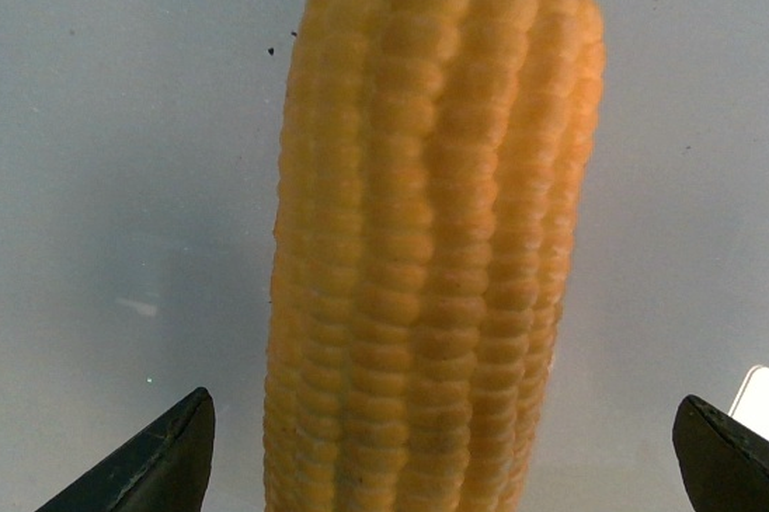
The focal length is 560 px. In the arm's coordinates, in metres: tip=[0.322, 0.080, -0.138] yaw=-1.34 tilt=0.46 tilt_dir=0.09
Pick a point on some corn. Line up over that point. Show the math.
Corn: at (425, 265)
Going straight down, the gripper lands at: (441, 412)
Error right in the picture ≈ -0.006 m
Error up in the picture ≈ 0.027 m
Picture right, in the arm's axes = (cos(yaw), sin(yaw)) = (cos(-1.34), sin(-1.34)) = (0.229, -0.973)
Picture up, in the arm's axes = (-sin(yaw), cos(yaw)) = (0.973, 0.229)
Move = error right · picture right + error up · picture up = -0.006 · (0.229, -0.973) + 0.027 · (0.973, 0.229) = (0.025, 0.012) m
New position = tip + move = (0.322, 0.080) + (0.025, 0.012) = (0.347, 0.092) m
Distance to move = √(0.025² + 0.012²) = 0.028 m
Lined up before the move (within 0.02 m)? 0.028 ≥ 0.02, so no
